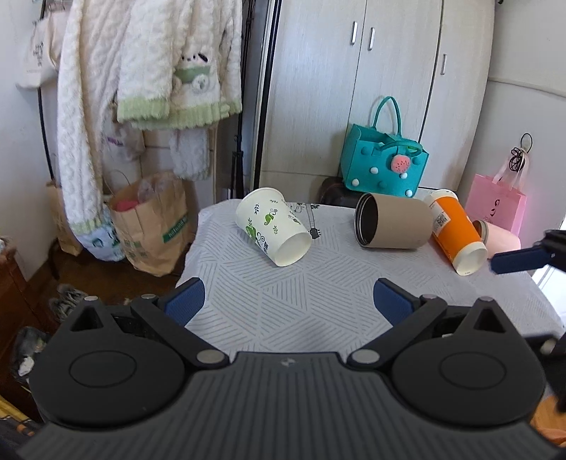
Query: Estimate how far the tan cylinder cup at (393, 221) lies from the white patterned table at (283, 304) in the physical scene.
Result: 17.9 cm
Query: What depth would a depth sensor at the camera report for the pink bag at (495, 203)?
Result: 84.8 cm
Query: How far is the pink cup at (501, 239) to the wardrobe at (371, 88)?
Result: 77.9 cm
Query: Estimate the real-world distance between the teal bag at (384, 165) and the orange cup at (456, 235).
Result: 57.3 cm
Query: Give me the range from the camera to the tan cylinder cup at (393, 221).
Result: 32.7 cm
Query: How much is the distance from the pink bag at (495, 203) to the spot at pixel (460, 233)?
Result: 80.9 cm
